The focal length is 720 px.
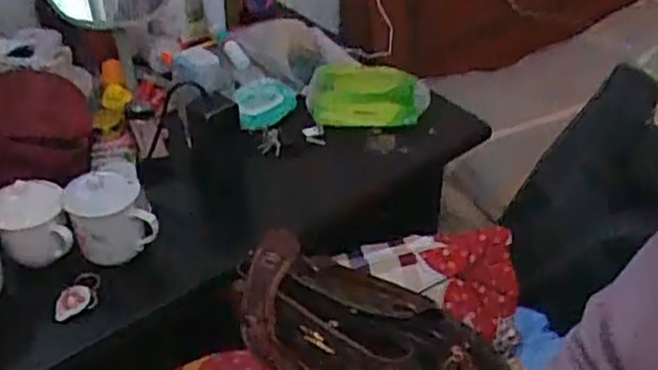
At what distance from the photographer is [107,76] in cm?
137.0

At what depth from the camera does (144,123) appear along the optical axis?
3.934ft

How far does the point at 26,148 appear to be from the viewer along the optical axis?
3.569 ft

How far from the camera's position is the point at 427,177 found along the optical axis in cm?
136.6

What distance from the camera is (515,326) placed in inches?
42.80

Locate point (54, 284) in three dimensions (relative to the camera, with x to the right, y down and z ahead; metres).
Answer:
(-0.354, 0.129, 0.976)

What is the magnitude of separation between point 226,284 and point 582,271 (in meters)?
0.648

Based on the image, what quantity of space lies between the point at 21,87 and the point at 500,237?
739 mm

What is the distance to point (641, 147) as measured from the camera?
3.839 ft

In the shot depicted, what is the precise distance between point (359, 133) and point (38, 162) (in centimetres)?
53.1

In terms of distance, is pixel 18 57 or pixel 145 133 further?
pixel 18 57

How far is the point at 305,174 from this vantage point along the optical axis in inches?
52.15

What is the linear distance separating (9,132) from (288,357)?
0.559m

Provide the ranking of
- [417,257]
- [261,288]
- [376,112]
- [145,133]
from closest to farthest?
[261,288] → [417,257] → [145,133] → [376,112]

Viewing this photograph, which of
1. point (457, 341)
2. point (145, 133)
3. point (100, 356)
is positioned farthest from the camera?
point (145, 133)

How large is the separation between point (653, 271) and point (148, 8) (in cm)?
168.1

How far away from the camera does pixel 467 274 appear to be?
1.101m

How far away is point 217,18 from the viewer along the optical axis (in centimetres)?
156.1

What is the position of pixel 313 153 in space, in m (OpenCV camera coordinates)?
(-0.026, -0.056, 1.286)

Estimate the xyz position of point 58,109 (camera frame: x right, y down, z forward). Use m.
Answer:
(-0.396, -0.111, 1.108)

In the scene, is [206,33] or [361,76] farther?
[206,33]

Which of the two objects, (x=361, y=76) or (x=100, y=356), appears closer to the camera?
(x=100, y=356)

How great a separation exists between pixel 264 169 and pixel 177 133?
15.8cm
